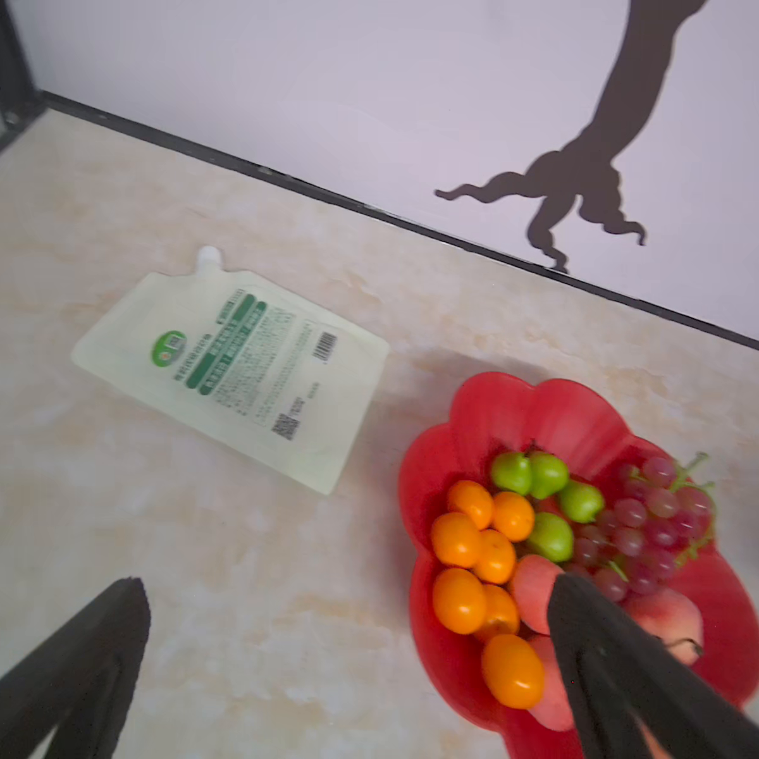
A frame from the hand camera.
To center on the green label at (167, 349), the arm must translate left.
Depth aside, aligning with the orange at (512, 670) needs a move of 96 millimeters right and 163 millimeters down.
The lateral move that lines the hand up with the red fruit bowl at (504, 412) is 134 millimeters right.
The approach-axis offset between the TCP and the red fruit bowl at (504, 412) is 228 millimeters.
